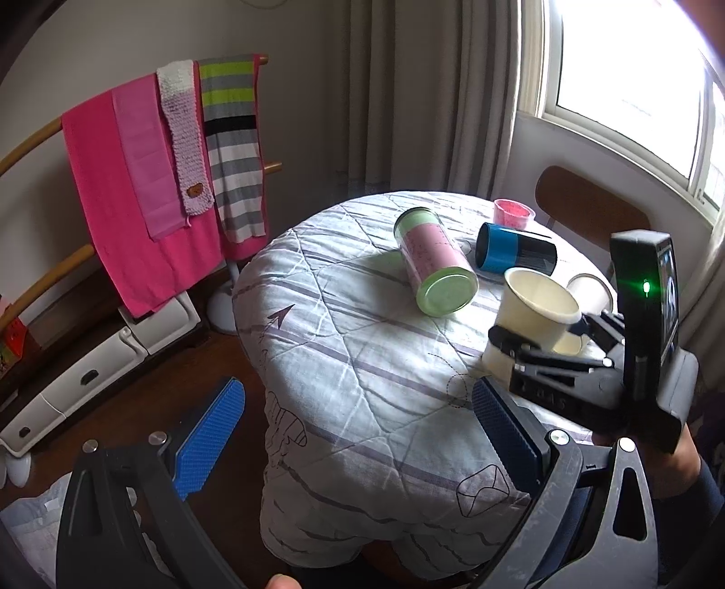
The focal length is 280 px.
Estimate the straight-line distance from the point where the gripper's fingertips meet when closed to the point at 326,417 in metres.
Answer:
0.09

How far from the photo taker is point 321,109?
3.900ft

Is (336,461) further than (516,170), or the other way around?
(516,170)

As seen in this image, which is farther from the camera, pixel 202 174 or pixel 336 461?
pixel 202 174

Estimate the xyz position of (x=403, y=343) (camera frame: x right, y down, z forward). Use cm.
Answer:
(4.3, 4.1, 25.5)

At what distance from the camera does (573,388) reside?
4.37 inches

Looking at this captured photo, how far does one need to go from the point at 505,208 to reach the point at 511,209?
0.037 feet

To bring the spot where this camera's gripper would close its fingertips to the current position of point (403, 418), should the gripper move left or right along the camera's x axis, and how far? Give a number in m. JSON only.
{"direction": "right", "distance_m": 0.036}

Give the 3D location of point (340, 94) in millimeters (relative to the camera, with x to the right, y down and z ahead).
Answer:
(-76, -958, 1056)

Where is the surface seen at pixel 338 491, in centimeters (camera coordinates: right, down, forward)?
(-1.4, 15.0, 18.0)

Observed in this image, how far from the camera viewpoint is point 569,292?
18.6cm

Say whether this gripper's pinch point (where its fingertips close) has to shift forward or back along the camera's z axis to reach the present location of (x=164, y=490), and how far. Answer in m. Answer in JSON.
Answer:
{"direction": "back", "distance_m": 0.086}

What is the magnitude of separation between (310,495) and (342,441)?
68 mm

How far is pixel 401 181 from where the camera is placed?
1.12m

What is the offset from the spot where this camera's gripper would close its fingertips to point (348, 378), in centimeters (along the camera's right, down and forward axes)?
(-0.6, 3.2, 9.7)

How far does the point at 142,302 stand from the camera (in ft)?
2.55

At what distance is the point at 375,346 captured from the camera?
252 millimetres

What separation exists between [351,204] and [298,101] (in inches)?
40.40

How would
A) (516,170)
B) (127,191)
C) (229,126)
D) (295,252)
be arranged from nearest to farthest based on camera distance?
(295,252) → (127,191) → (229,126) → (516,170)

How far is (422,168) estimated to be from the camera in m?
1.03

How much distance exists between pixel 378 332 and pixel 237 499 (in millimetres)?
810

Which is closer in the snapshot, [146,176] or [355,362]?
[355,362]

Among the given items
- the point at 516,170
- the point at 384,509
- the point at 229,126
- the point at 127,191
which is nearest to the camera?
the point at 384,509

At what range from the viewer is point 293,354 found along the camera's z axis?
0.25 meters

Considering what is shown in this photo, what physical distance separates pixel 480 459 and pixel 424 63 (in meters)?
1.15

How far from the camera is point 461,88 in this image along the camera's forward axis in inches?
27.42

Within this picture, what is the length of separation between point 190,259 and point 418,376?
3.068 ft
